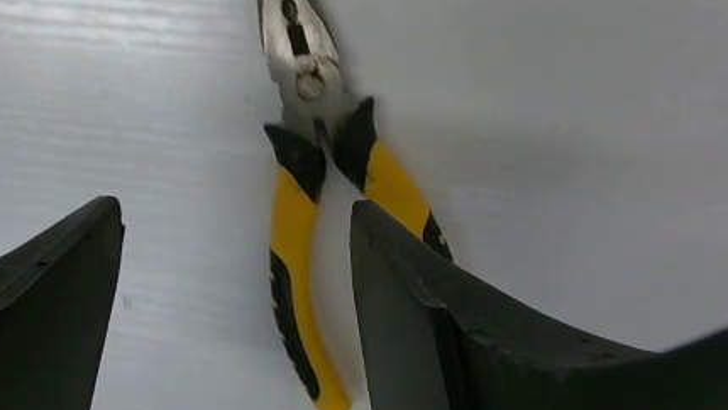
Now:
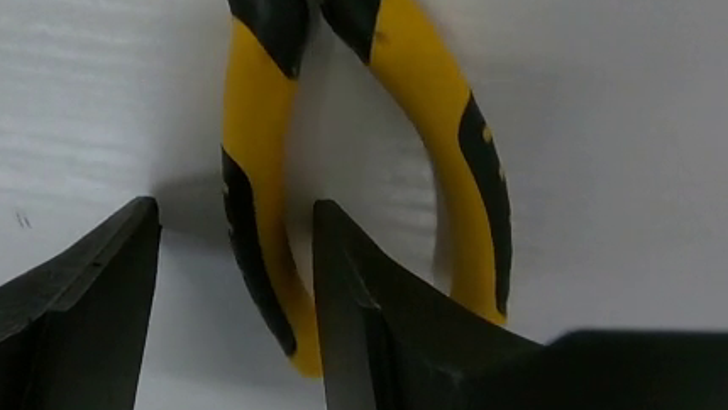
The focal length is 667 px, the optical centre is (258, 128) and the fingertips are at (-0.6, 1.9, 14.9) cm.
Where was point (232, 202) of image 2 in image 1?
[276, 286]
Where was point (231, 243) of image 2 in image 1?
[275, 316]
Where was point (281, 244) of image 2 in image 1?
[309, 314]
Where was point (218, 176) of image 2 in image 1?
[266, 270]
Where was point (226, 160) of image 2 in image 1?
[272, 256]
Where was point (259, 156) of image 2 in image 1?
[294, 252]
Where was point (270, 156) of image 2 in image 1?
[301, 253]
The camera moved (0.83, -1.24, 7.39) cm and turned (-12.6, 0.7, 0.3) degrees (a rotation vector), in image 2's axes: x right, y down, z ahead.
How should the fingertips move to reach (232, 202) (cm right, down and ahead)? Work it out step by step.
In image 1: (276, 286)
Lens distortion: small
Corrected for the turn = (276, 286) rotated by (12.6, -0.7, -0.3) degrees = (268, 136)
Shift in y = 136 - 202 = -66 px
Pixels from centre = 136 - 128 = 8 px
Depth = (focal length * move down - pixels from centre * move ahead) / shift = (667 * (-1.24) - 8 * 7.39) / (-66) = (-827.08 - 59.12) / (-66) = -886.2 / (-66) = 13.4 cm
Right of the camera = (x - centre x) * depth / focal length = (232 - 258) * 13.4 / 667 = -0.5 cm
Down from the camera = (y - centre y) * depth / focal length = (202 - 128) * 13.4 / 667 = 1.5 cm
Offset = (right, down, depth) - fingertips = (-0.5, 1.5, 13.4) - (-0.6, 1.9, 14.9) = (0.1, -0.4, -1.5) cm
Between the fingers? maybe
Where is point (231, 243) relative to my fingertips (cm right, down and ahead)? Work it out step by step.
In image 1: (275, 316)
Lens distortion: small
Corrected for the turn = (275, 316) rotated by (12.6, -0.7, -0.3) degrees = (267, 165)
Shift in y = 165 - 243 = -78 px
Pixels from centre = 165 - 128 = 37 px
Depth = (focal length * move down - pixels from centre * move ahead) / shift = (667 * (-1.24) - 37 * 7.39) / (-78) = (-827.08 - 273.43) / (-78) = -1100.51 / (-78) = 14.1 cm
Right of the camera = (x - centre x) * depth / focal length = (231 - 258) * 14.1 / 667 = -0.6 cm
Down from the camera = (y - centre y) * depth / focal length = (243 - 128) * 14.1 / 667 = 2.4 cm
Offset = (right, down, depth) - fingertips = (-0.6, 2.4, 14.1) - (-0.6, 1.9, 14.9) = (0.0, 0.5, -0.8) cm
Between the fingers? yes
